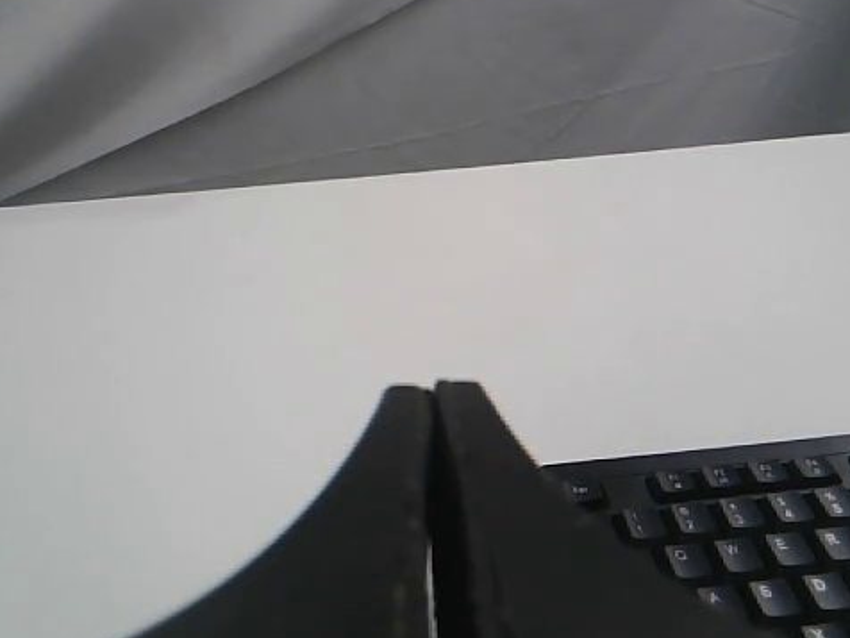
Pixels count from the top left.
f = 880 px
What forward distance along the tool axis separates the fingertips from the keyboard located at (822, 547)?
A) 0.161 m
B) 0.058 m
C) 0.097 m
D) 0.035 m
A
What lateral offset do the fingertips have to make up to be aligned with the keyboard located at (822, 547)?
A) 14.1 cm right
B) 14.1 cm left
A
